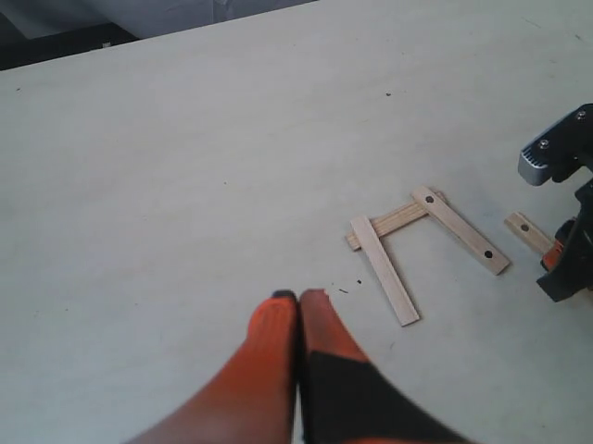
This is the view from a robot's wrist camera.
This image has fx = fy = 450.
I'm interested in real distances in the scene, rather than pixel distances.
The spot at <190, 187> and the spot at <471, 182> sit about 30 cm from each other.
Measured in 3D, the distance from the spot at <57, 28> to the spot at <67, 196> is 58 cm.
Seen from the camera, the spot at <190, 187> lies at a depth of 50 cm.
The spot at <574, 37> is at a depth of 59 cm.
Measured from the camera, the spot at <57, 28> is 91 cm away.
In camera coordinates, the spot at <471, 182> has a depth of 49 cm.
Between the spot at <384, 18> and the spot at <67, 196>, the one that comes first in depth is the spot at <67, 196>.
